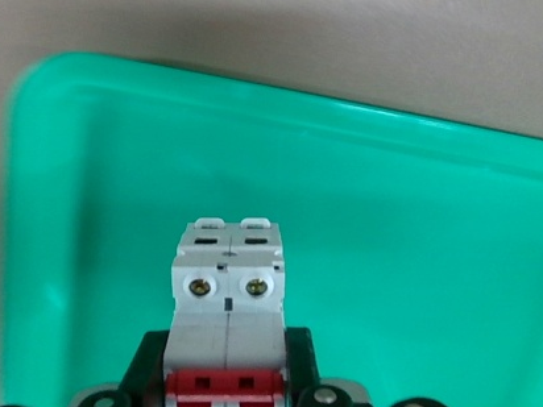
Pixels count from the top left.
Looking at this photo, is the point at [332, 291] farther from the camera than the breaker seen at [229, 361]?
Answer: yes
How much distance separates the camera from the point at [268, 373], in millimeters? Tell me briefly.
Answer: The point at [268, 373] has a depth from the camera of 145mm.
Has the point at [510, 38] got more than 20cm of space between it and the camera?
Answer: yes
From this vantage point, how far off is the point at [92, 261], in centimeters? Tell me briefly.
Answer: The point at [92, 261] appears at a camera distance of 28.5cm.
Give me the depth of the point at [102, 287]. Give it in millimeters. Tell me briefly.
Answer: The point at [102, 287] is at a depth of 291mm.
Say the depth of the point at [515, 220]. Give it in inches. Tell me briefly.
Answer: The point at [515, 220] sits 10.6in from the camera.
